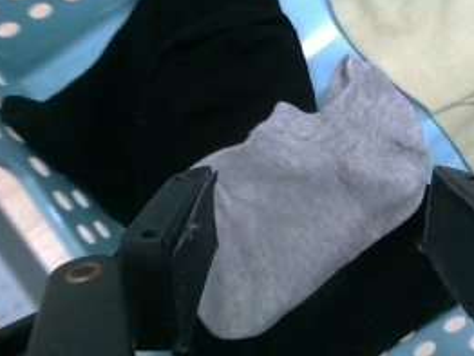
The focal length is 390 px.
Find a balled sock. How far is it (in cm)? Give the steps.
Pixel: (198, 67)
Endpoints: (74, 180), (276, 1)
Apparent size = √((276 − 74)² + (180 − 1)²) = 270 px
Real size ≈ 11.9 cm
Distance = focal length × real size / apparent size = 390 × 11.9 / 270 = 17.2 cm
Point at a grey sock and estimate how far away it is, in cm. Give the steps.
Pixel: (319, 187)
Endpoints: (248, 139), (346, 262)
Apparent size = √((346 − 248)² + (262 − 139)²) = 157 px
Real size ≈ 7.1 cm
Distance = focal length × real size / apparent size = 390 × 7.1 / 157 = 17.6 cm
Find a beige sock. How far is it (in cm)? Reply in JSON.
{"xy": [455, 31], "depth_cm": 20.0}
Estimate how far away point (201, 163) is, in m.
0.166
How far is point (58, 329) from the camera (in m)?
0.053
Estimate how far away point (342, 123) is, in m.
0.173
